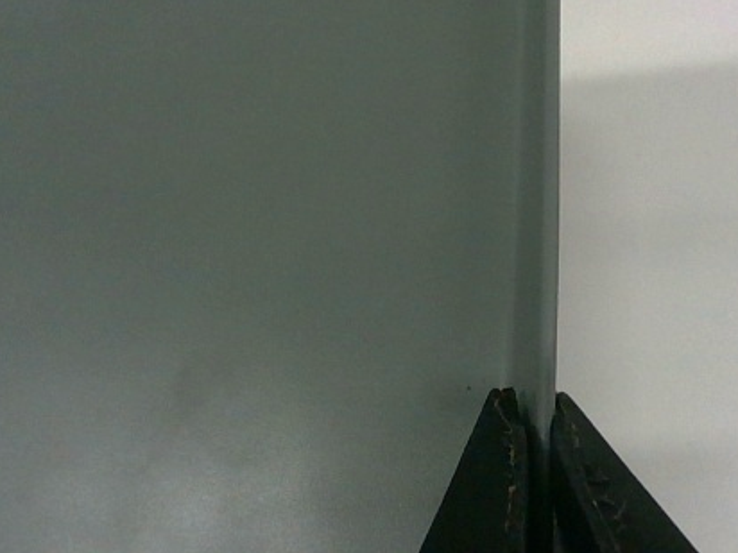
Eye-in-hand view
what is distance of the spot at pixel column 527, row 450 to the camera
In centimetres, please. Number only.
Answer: 8.6
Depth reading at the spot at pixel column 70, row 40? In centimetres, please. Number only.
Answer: 18.2
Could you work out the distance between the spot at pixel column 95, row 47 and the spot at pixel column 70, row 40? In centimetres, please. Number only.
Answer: 1.0
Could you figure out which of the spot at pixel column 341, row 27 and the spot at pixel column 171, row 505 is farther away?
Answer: spot at pixel column 341, row 27
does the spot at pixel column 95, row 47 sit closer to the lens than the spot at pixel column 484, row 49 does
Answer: No.
